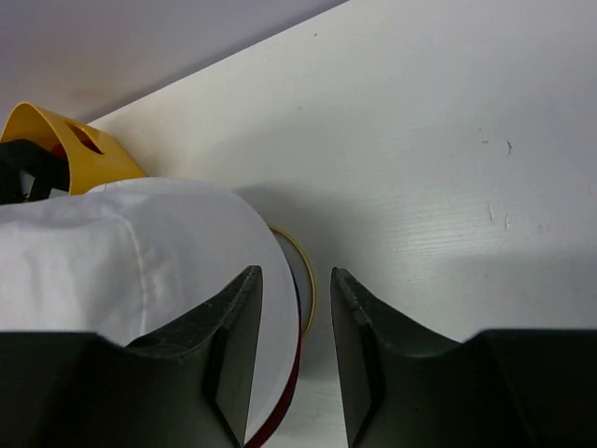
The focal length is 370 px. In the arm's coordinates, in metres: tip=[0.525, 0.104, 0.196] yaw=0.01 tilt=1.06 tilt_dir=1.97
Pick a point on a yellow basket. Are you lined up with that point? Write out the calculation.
Yellow basket: at (98, 161)
Where the gripper would land if lowered vertically: (417, 259)
Error right in the image: about -0.341 m
Error up in the image: about 0.109 m
Image right, in the arm's axes = (cos(yaw), sin(yaw)) = (cos(0.01), sin(0.01)) = (1.000, 0.010)
Image up, in the arm's axes = (-sin(yaw), cos(yaw)) = (-0.010, 1.000)
Move = error right * image right + error up * image up = -0.341 * (1.000, 0.010) + 0.109 * (-0.010, 1.000) = (-0.342, 0.106) m
Goal = tip + move = (0.525, 0.104) + (-0.342, 0.106) = (0.183, 0.210) m
Length of the move = sqrt((-0.342)^2 + 0.106^2) = 0.358 m
Lined up (within 0.02 m)? 0.358 >= 0.02, so no
